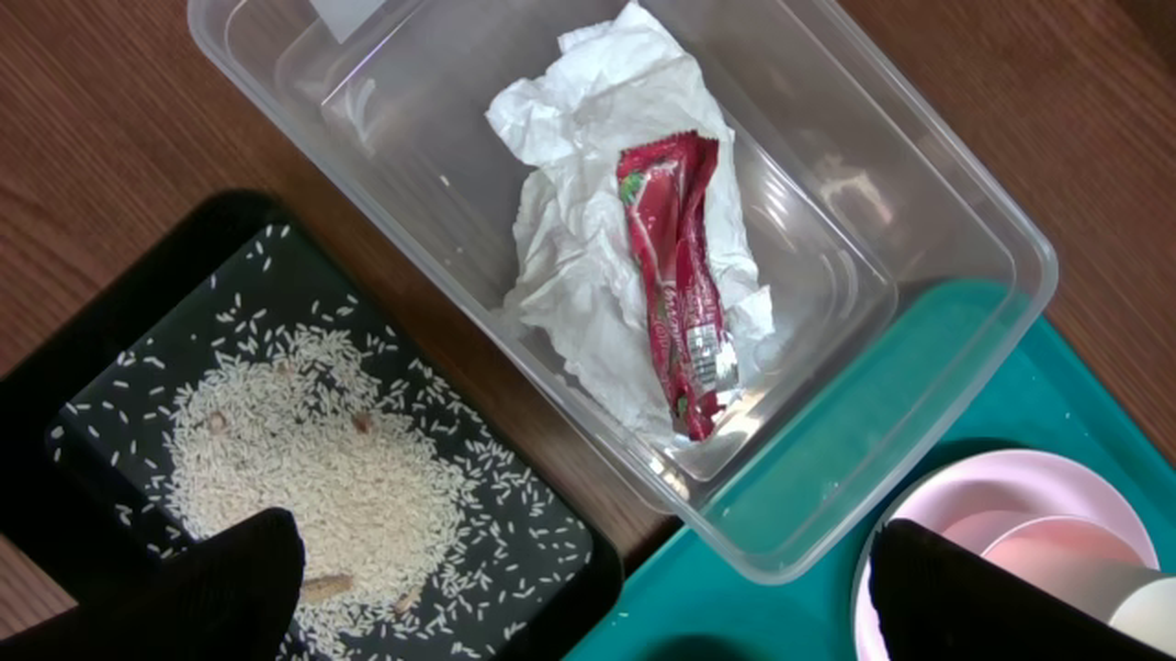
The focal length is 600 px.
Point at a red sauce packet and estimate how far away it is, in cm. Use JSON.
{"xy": [667, 168], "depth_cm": 27.1}
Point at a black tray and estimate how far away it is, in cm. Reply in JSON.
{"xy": [239, 245], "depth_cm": 30.6}
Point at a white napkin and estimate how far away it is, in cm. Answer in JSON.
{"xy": [618, 98], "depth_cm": 29.1}
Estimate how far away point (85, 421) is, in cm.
29.8
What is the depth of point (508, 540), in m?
0.322
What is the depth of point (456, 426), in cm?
31.8
